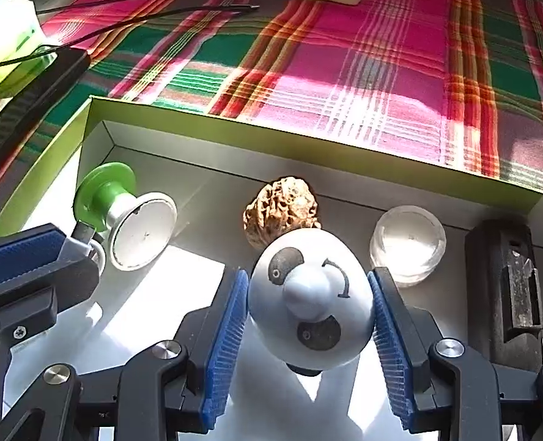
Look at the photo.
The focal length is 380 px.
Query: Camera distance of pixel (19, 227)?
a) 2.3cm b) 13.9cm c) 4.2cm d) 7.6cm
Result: b
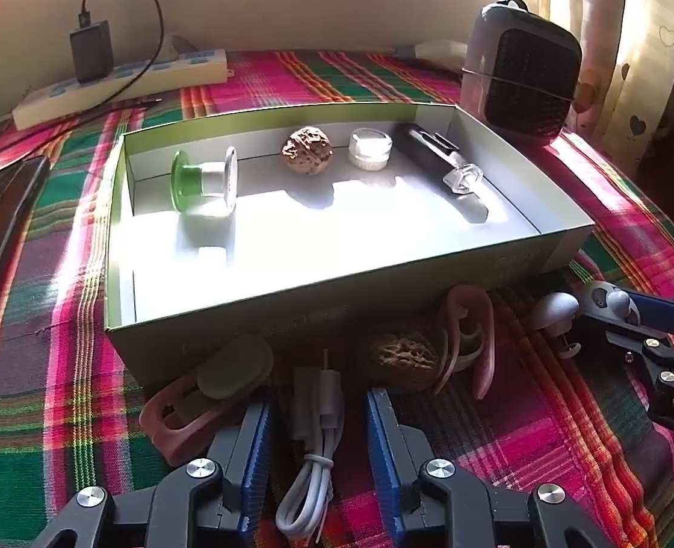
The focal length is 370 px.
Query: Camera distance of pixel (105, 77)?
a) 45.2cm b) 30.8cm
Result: b
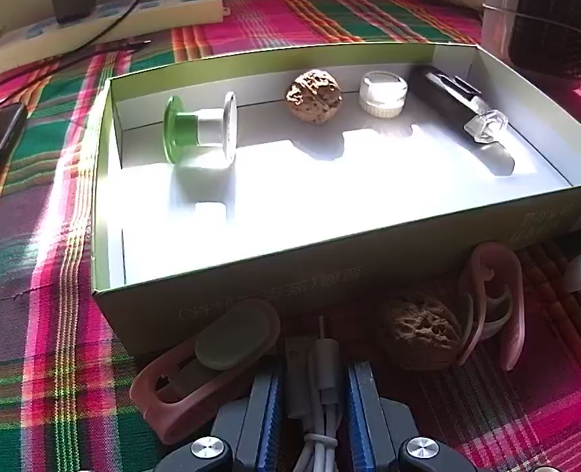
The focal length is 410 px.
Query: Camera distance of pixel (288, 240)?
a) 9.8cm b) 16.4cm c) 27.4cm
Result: b
